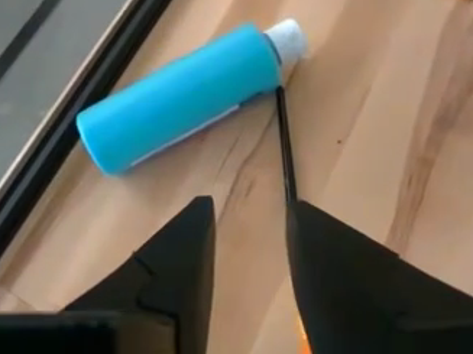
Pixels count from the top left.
Question: How long is the teal bottle @ [181, 100] at its longest point? Answer in a sentence.
Answer: The overall length of the teal bottle @ [181, 100] works out to 161 mm.

Question: In the real world, how wide is the teal bottle @ [181, 100]? Answer in a sentence.
Answer: Measured across, the teal bottle @ [181, 100] comes to 49 mm.

Question: Tell me the distance from the camera to the teal bottle @ [181, 100]. Answer in a sentence.
Answer: The camera sees the teal bottle @ [181, 100] at a depth of 303 mm.

